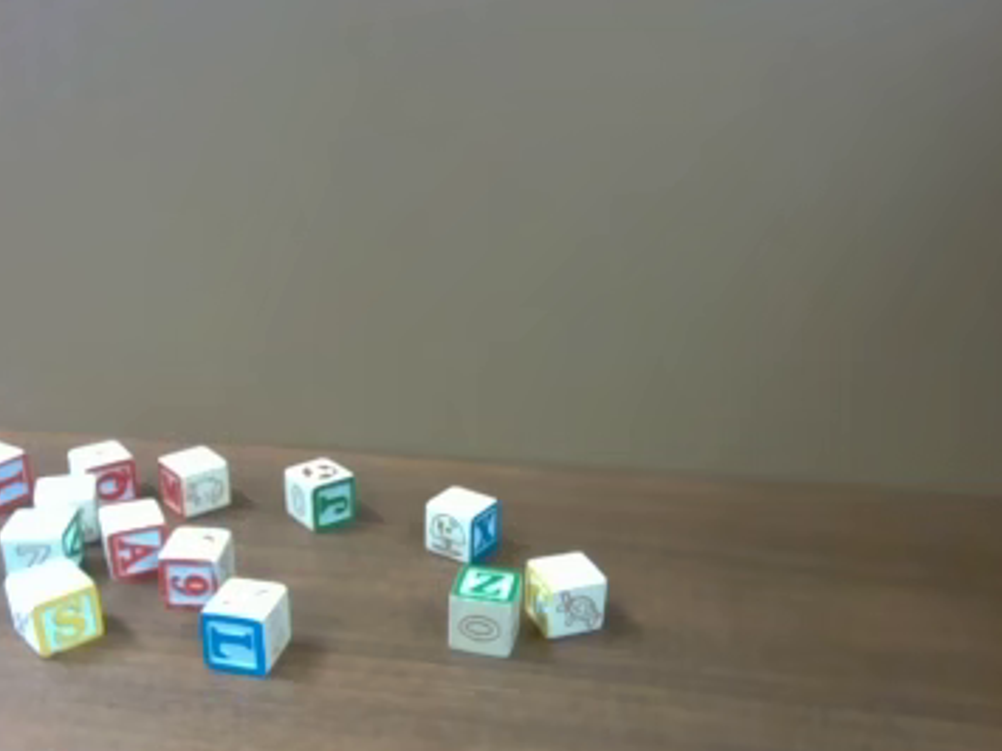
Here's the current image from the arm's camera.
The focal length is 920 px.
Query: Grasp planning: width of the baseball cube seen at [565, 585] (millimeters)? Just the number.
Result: 39
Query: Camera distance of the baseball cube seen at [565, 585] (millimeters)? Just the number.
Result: 444
